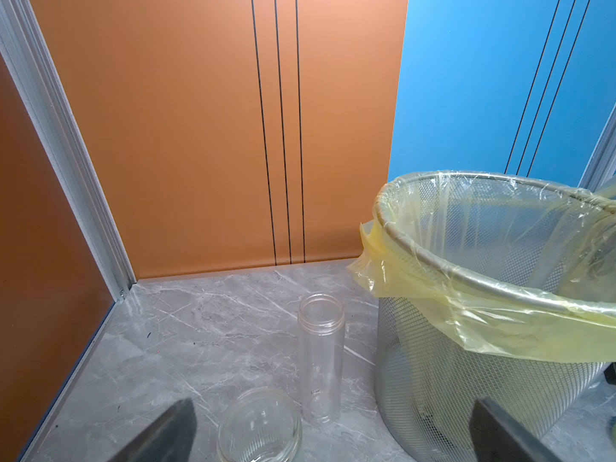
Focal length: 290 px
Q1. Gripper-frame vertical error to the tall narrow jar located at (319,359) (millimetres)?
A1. Go 166 millimetres down.

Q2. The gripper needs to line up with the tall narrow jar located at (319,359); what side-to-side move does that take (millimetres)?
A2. Looks like 19 millimetres to the left.

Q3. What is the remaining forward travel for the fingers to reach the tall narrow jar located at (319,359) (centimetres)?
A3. 18.0 centimetres ahead.

